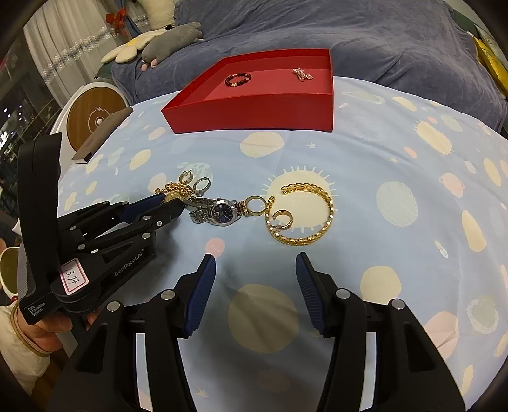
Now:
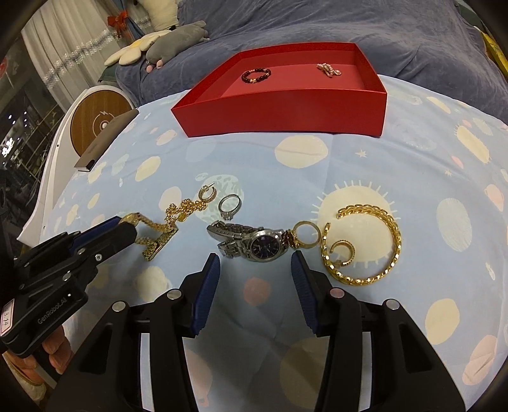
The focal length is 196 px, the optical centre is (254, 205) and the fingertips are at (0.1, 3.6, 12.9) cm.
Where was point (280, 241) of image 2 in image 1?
[234, 209]
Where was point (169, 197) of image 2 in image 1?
[156, 181]
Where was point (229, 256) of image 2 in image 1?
[197, 222]
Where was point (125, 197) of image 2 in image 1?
[120, 183]
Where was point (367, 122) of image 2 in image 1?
[320, 119]
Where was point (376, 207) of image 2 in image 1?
[314, 185]
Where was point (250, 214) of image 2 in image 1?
[215, 191]
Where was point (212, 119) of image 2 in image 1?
[194, 118]
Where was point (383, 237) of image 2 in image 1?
[320, 209]
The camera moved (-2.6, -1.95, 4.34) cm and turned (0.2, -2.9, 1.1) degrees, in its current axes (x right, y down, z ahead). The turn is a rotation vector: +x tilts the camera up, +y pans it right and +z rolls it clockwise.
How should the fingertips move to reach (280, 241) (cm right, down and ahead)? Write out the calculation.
Match in image 1: (234, 209)
Lens distortion: small
With the camera's turn undone = (234, 209) rotated by (-0.2, 2.9, -1.1) degrees = (244, 210)
Disparity in x = 244 - 280 = -36 px
Pixels from centre = 244 - 254 = -10 px
Depth = (focal length · move right - pixels from centre · move ahead) / disparity = (196 · (-2.6) - (-10) · 4.34) / (-36) = (-509.6 - (-43.4)) / (-36) = -466.2 / (-36) = 12.9 cm
Right of the camera = (x - centre x) · depth / focal length = (280 - 254) · 12.9 / 196 = 1.7 cm
Down from the camera = (y - centre y) · depth / focal length = (241 - 205) · 12.9 / 196 = 2.4 cm
From the fingertips = (right, down, depth) - fingertips = (1.7, 2.4, 12.9) - (0.1, 3.6, 12.9) = (1.6, -1.2, 0.0) cm
Between the fingers? maybe
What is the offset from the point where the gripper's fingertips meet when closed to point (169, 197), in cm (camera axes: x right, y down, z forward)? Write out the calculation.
Match in image 1: (156, 181)
Lens distortion: too large to triangulate
Depth by eye ≈ 19.0 cm
Right of the camera ≈ -8.9 cm
Down from the camera ≈ -0.9 cm
From the fingertips = (right, down, depth) - fingertips = (-8.9, -0.9, 19.0) - (0.1, 3.6, 12.9) = (-9.0, -4.5, 6.1) cm
Between the fingers? no
